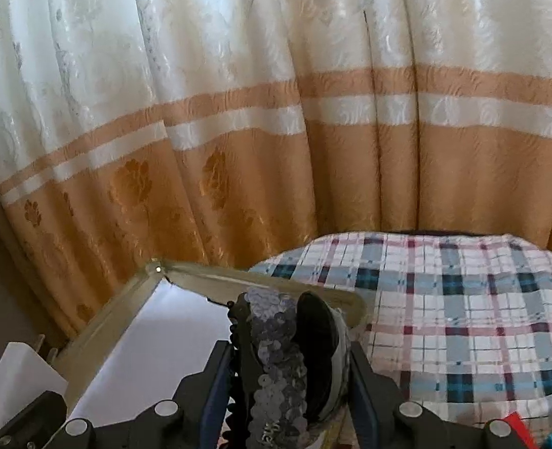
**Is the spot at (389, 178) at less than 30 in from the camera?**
yes

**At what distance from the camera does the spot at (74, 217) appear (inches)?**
21.8 in

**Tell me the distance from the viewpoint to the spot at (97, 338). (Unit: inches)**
8.3 in

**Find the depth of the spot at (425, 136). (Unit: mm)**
307 mm

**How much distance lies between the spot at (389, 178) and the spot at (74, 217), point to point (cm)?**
59.0 cm

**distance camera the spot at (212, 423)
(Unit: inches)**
2.9 in

